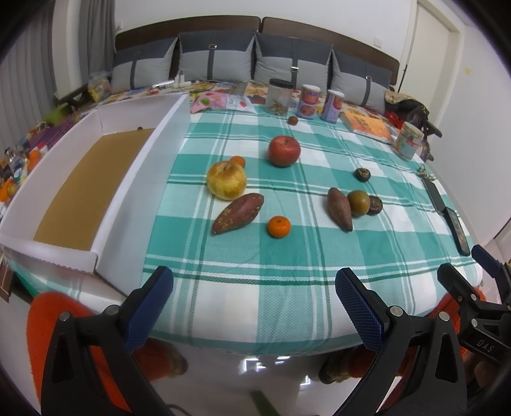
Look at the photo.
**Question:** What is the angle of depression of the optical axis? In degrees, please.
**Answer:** ~48°.

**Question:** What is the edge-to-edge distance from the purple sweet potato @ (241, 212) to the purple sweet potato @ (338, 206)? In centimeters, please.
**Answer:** ~11.9 centimeters.

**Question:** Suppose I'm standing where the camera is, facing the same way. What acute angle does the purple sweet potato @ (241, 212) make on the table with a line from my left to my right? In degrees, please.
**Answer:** ~36°.

